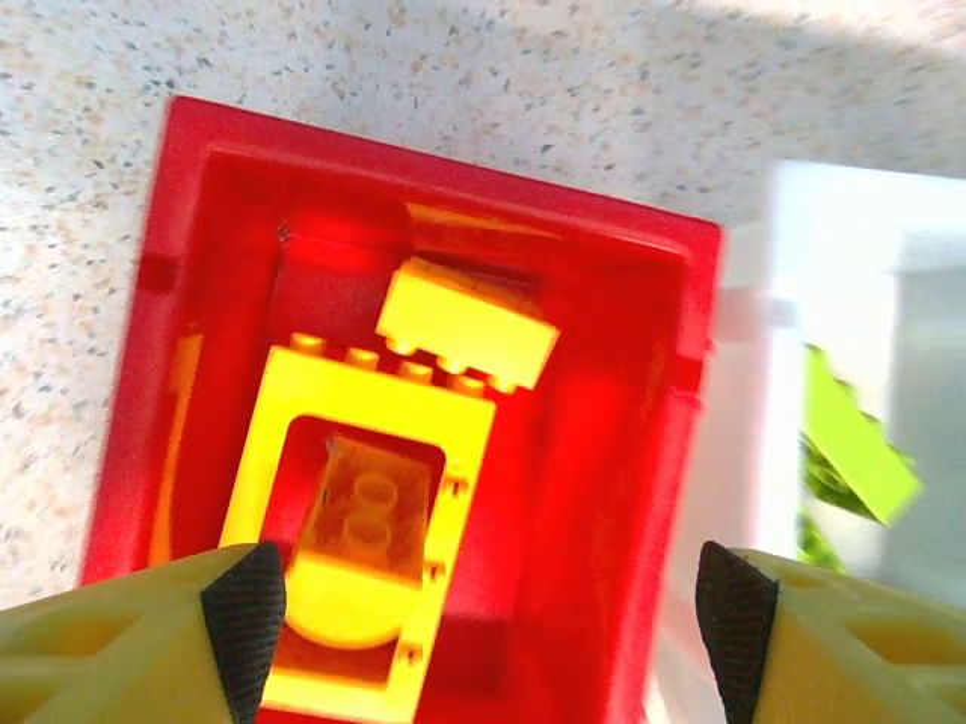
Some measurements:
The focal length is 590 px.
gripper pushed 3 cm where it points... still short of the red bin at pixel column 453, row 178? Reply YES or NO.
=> YES.
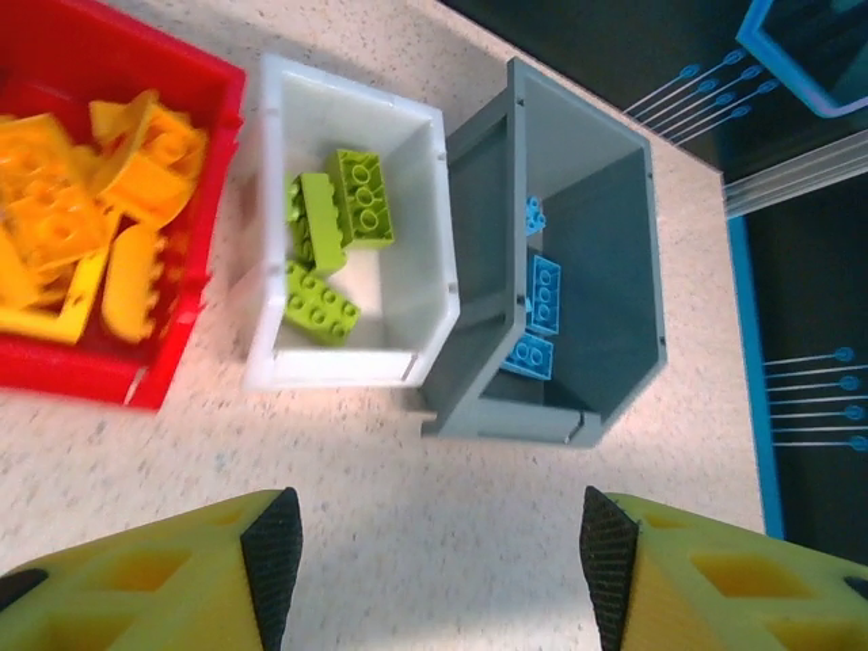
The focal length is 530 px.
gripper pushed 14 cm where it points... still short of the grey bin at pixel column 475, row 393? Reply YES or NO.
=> YES.
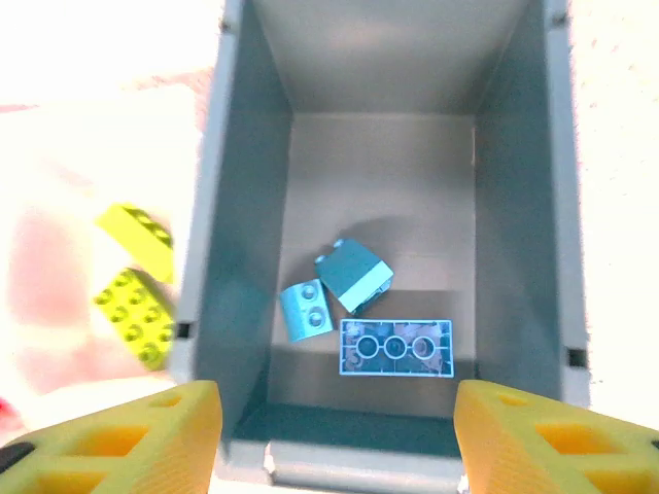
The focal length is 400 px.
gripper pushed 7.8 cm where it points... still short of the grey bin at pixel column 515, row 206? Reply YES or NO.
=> YES.
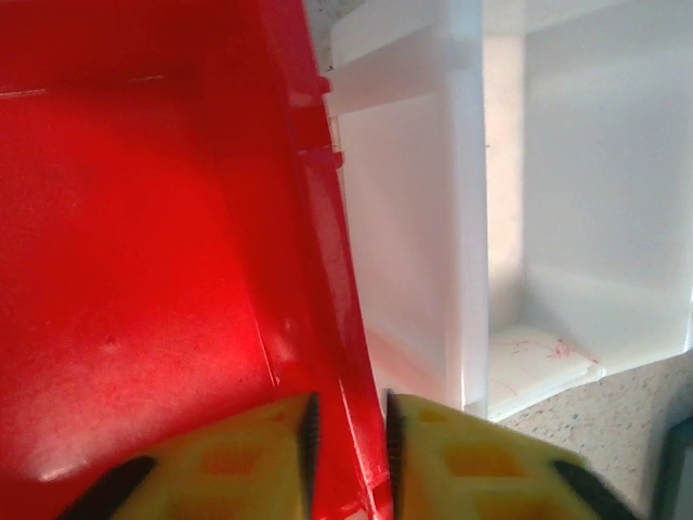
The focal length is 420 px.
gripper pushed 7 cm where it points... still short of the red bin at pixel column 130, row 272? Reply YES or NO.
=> NO.
